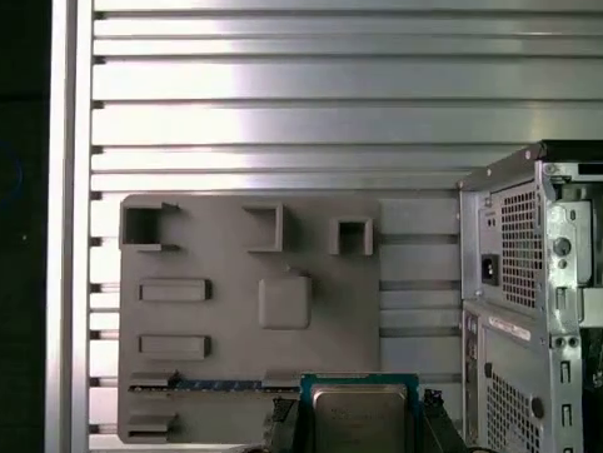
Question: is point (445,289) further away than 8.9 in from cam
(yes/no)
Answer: Yes.

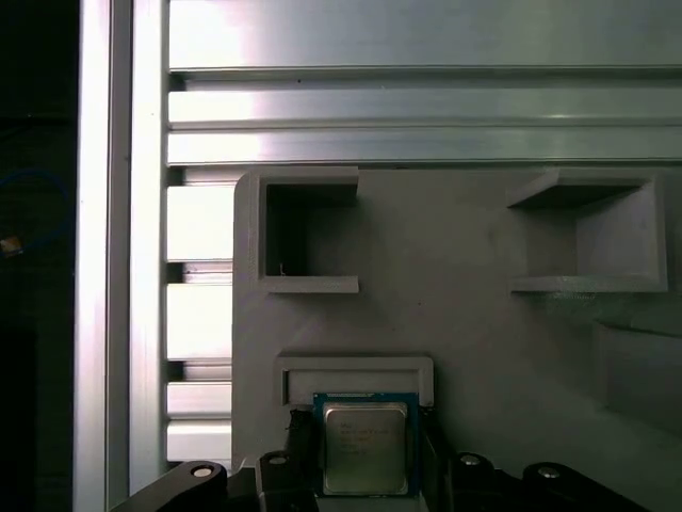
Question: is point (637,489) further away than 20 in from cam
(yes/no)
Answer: No.

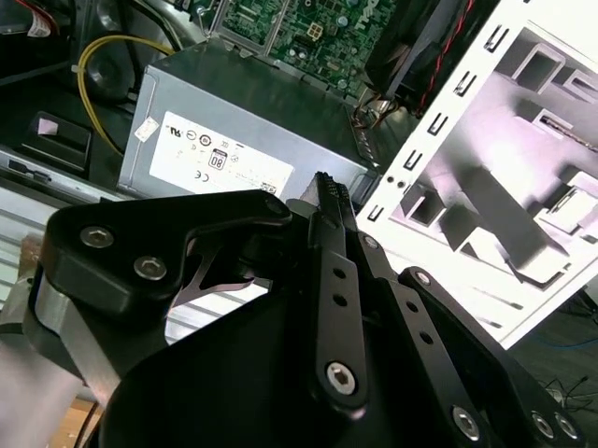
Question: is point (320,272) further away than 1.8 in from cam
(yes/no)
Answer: Yes.

